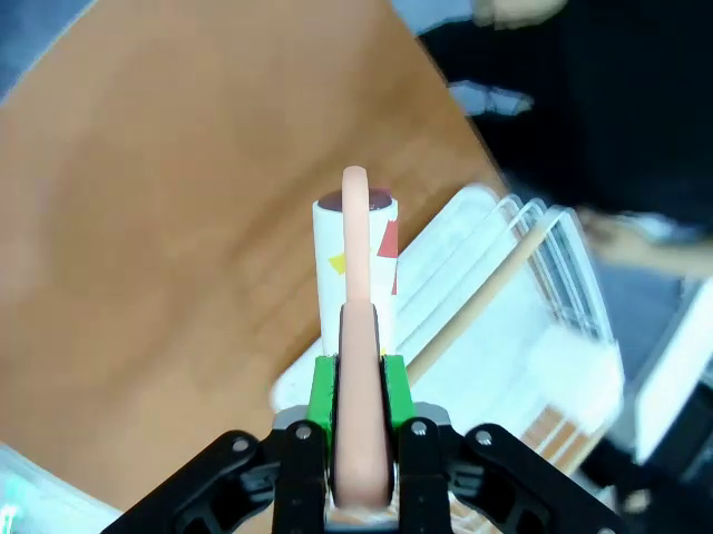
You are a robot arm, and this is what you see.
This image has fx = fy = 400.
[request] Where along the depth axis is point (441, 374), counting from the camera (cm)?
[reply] 49.4 centimeters
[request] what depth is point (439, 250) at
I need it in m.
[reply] 0.430 meters
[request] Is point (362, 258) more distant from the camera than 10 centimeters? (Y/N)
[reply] Y
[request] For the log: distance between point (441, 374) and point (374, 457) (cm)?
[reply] 40.9 centimeters
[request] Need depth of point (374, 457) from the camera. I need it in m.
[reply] 0.106 meters
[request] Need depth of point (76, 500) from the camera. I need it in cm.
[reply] 36.9 centimeters
